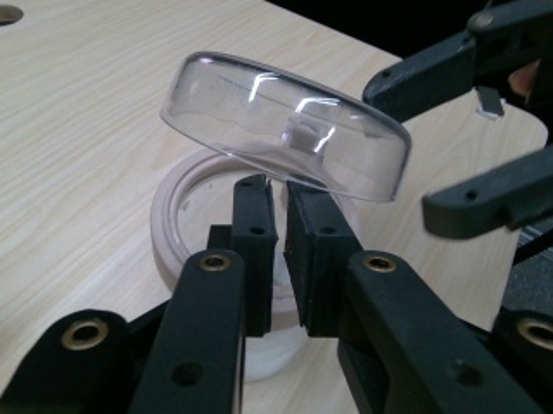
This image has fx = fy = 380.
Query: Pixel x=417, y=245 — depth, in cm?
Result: It's about 26.5 cm away.
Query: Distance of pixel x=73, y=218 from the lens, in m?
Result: 0.233 m.
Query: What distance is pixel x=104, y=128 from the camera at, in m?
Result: 0.289 m from the camera.
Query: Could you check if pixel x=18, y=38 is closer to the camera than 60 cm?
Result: Yes
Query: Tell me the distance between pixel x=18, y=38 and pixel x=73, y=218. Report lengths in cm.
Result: About 23.8 cm.
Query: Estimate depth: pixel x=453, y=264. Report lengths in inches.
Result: Pixel x=453, y=264 sits about 10.2 in away.
